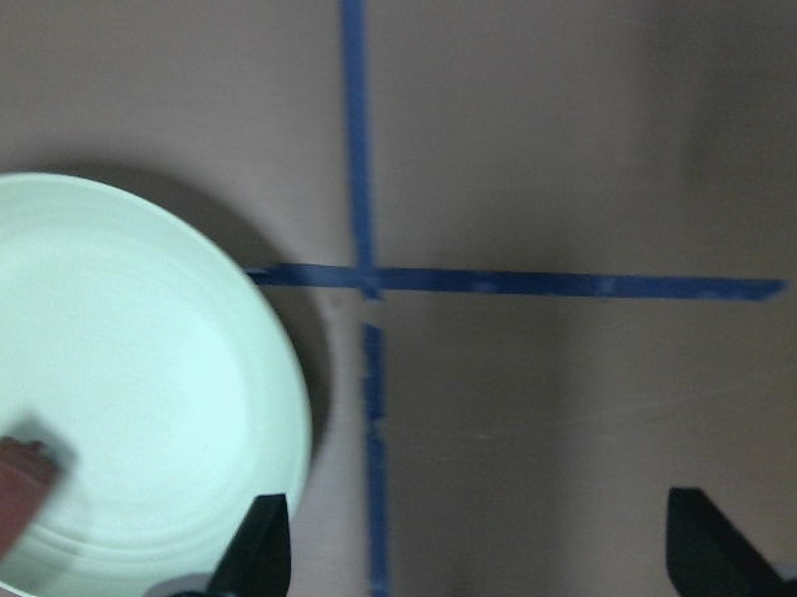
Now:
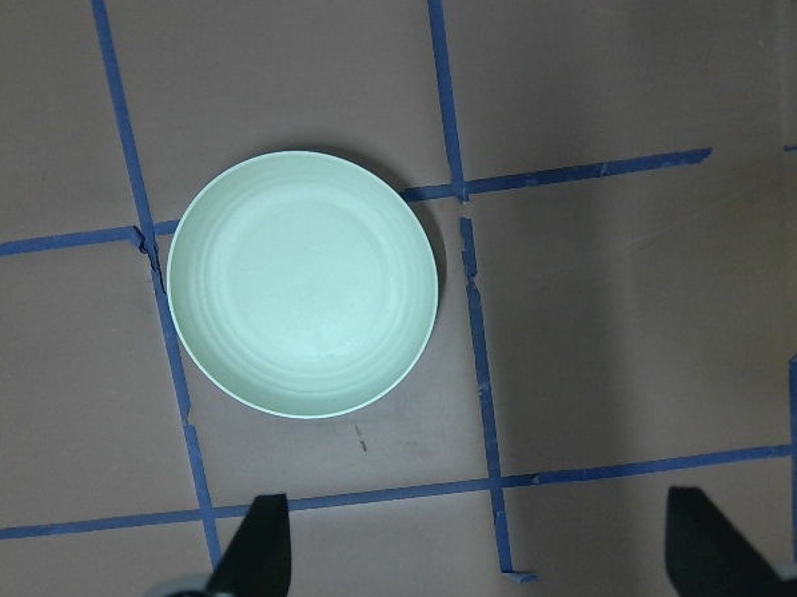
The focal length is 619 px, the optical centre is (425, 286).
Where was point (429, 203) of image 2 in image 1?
[314, 292]
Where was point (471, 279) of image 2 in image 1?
[373, 424]
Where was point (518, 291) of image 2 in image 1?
[440, 454]
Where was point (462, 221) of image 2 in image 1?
[366, 329]
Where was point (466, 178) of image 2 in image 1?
[380, 263]
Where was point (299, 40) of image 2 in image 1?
out of view
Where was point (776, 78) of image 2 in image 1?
out of view
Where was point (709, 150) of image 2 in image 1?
[779, 283]
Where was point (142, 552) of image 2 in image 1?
out of view
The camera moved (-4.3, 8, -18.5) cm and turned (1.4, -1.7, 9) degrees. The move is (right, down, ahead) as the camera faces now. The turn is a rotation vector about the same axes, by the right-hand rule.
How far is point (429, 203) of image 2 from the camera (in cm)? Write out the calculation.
Same point in image 1: (314, 292)
Lens distortion: small
Corrected for the turn = (314, 292) rotated by (-1.4, 1.7, -9) degrees = (336, 323)
Parallax in y = 323 − 203 = 120 px
Pixels from centre = 323 − 286 = 37 px
Depth = (focal length × move down − pixels from centre × move ahead) / parallax = (619 × 8 − 37 × (-18.5)) / 120 = (4952 − (-684.5)) / 120 = 5636.5 / 120 = 47.0 cm
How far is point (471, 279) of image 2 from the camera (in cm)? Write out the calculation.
Same point in image 1: (373, 424)
Lens distortion: small
Corrected for the turn = (373, 424) rotated by (-1.4, 1.7, -9) degrees = (415, 445)
Parallax in y = 445 − 279 = 166 px
Pixels from centre = 445 − 286 = 159 px
Depth = (focal length × move down − pixels from centre × move ahead) / parallax = (619 × 8 − 159 × (-18.5)) / 166 = (4952 − (-2941.5)) / 166 = 7893.5 / 166 = 47.6 cm
